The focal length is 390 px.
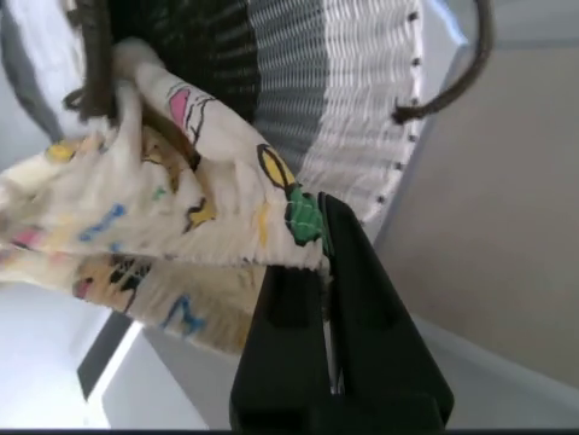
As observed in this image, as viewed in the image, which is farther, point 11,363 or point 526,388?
point 526,388

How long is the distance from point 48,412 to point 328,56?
2.417 ft

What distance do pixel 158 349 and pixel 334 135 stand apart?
394 millimetres

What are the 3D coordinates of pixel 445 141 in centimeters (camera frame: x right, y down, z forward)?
(42.7, -20.6, 106.7)

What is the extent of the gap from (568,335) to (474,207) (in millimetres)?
334

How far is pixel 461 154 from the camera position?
1023 mm

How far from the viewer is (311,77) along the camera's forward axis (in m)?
0.502

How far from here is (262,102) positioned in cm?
58.1

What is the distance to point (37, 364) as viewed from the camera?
0.639 m

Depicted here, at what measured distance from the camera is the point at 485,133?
3.297 ft

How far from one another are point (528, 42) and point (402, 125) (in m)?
0.913

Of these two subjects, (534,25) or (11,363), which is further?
(534,25)

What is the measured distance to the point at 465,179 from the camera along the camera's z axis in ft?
3.241

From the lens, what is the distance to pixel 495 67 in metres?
1.070

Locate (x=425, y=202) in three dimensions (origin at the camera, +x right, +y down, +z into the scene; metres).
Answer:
(0.358, -0.040, 1.031)

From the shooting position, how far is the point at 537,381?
2.408 feet

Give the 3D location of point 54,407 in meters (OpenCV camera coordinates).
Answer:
(-0.412, 0.334, 0.669)

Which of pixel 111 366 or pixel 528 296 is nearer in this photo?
pixel 111 366

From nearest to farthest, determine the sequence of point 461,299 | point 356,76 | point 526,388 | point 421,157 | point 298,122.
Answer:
1. point 356,76
2. point 298,122
3. point 526,388
4. point 461,299
5. point 421,157

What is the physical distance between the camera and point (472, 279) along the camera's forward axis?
882 mm

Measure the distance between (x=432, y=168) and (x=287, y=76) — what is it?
0.656 meters

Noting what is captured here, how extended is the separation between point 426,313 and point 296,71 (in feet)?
2.147

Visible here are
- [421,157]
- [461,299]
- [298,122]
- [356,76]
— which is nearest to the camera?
[356,76]
